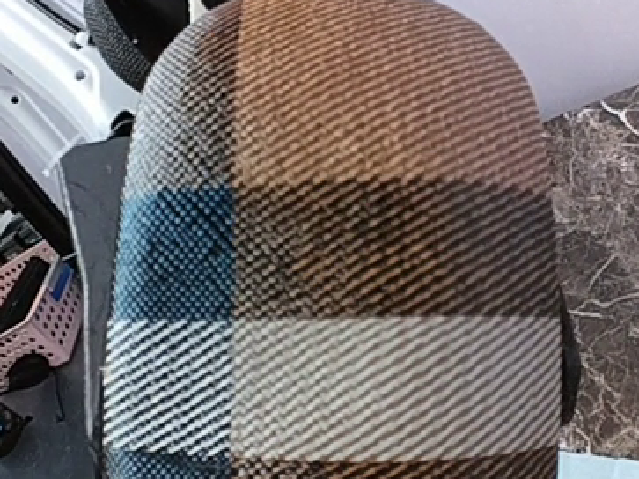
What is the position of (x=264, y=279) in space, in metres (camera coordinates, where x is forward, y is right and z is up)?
(0.069, -0.006, -0.005)

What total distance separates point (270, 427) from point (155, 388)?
0.59 inches

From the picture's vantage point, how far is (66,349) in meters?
0.695

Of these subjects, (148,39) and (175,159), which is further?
(148,39)

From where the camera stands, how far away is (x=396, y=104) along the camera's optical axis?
2.94 inches

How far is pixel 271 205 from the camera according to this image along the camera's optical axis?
2.80 inches

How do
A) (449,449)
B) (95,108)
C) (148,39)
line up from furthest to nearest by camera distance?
(95,108)
(148,39)
(449,449)

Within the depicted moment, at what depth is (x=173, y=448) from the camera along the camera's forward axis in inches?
2.60

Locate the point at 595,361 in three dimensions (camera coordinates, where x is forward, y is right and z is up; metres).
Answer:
(0.357, 0.179, -0.078)

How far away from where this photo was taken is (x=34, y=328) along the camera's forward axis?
661 mm

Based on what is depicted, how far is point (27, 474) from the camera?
56.6 cm

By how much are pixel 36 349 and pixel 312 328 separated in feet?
2.322

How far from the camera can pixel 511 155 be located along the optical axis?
7.8cm

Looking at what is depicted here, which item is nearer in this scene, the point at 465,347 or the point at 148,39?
the point at 465,347

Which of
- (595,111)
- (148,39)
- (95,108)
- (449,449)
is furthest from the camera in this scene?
(595,111)

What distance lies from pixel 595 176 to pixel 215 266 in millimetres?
486

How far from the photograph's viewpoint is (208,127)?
7.6cm

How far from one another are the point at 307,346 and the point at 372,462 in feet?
0.048

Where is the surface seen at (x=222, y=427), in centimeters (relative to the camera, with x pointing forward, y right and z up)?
(6.5, -1.1, -2.1)

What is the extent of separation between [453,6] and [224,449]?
57.2 cm

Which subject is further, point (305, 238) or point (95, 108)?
point (95, 108)

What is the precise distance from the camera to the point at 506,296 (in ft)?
0.232

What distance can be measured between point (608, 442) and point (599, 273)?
138mm
